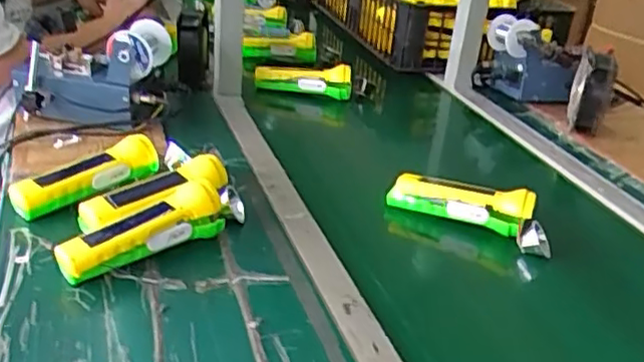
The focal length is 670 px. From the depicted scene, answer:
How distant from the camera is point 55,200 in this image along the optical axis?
28.09 inches

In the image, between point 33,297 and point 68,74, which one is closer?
point 33,297

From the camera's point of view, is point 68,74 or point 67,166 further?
point 68,74

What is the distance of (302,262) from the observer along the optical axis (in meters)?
0.673

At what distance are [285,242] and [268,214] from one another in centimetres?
7.7

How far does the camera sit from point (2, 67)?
986 mm

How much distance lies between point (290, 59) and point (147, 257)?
0.632 meters

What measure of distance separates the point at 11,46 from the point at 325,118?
0.484m

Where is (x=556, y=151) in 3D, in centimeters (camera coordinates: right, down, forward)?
(36.2, -4.5, 103.1)

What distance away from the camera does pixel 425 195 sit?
2.614ft

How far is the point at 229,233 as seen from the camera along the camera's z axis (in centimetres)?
72.3

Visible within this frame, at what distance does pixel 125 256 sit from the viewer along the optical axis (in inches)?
25.28

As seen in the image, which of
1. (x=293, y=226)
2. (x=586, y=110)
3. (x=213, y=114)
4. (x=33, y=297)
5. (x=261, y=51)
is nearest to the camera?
(x=33, y=297)

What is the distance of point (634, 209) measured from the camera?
2.863 feet

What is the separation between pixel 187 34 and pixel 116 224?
469 millimetres

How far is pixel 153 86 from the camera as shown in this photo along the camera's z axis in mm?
910

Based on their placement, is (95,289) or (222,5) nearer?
(95,289)

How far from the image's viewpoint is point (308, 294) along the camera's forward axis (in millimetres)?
639

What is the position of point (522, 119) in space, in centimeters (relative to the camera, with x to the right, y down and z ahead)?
(34.8, -10.6, 116.1)

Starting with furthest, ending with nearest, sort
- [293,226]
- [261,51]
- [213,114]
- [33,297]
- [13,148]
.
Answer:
[261,51]
[213,114]
[13,148]
[293,226]
[33,297]

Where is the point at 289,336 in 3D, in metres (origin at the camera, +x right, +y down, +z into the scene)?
(-0.028, 0.135, 0.580)

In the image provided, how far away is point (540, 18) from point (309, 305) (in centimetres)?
93.1

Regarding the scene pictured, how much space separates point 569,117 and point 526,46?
0.141 metres
